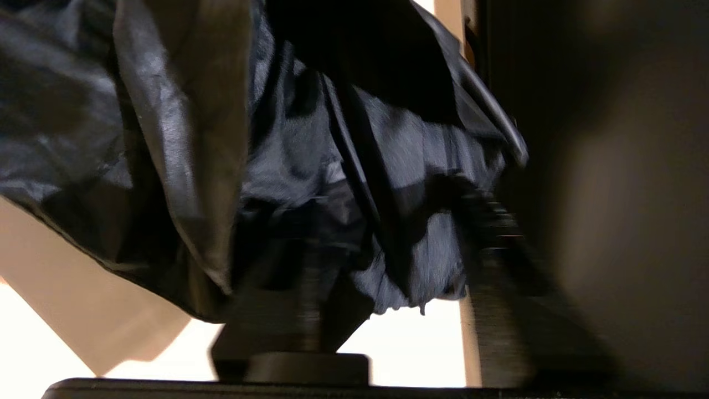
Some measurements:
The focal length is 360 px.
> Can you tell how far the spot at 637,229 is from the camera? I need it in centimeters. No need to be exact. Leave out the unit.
31
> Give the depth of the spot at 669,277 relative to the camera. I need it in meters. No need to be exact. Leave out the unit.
0.31
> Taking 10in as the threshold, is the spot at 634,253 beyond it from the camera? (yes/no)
yes
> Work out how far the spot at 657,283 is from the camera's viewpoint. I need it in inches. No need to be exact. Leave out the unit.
12
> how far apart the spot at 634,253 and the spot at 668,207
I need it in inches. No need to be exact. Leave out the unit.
2
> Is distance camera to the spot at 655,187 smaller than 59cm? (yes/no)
yes
